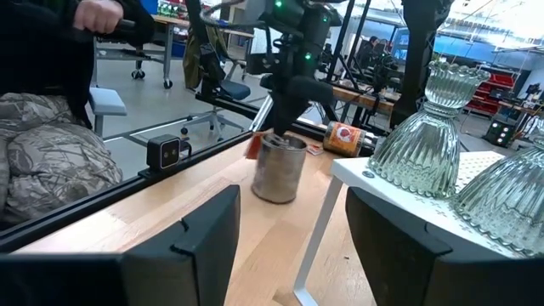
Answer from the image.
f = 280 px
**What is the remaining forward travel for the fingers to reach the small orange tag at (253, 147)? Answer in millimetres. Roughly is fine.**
353

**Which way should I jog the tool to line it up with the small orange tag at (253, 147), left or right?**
left

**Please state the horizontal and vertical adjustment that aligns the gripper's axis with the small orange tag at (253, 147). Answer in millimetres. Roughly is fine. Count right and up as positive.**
-41, -104

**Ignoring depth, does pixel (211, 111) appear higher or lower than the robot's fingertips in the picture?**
higher

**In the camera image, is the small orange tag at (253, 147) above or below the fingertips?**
above

